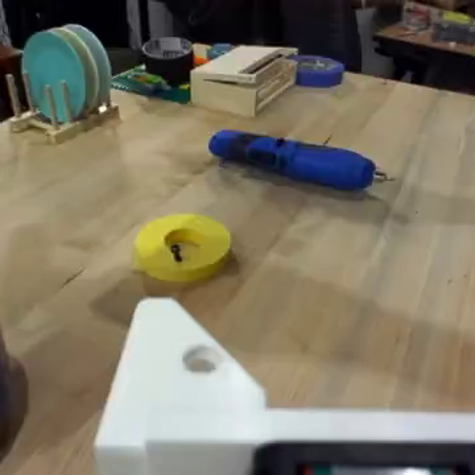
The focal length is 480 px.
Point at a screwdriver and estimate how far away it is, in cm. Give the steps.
Pixel: (333, 166)
Edges: (210, 140), (386, 179)
Size in the image = √((386 − 210)² + (179 − 140)²) = 180 px
Physical size ≈ 22.4 cm
Distance = focal length × physical size / size in the image = 480 × 22.4 / 180 = 59.7 cm
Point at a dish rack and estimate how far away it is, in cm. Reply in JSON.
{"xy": [60, 131], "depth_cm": 63.2}
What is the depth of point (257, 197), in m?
0.546
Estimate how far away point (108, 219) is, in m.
0.497
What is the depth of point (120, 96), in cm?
78.2
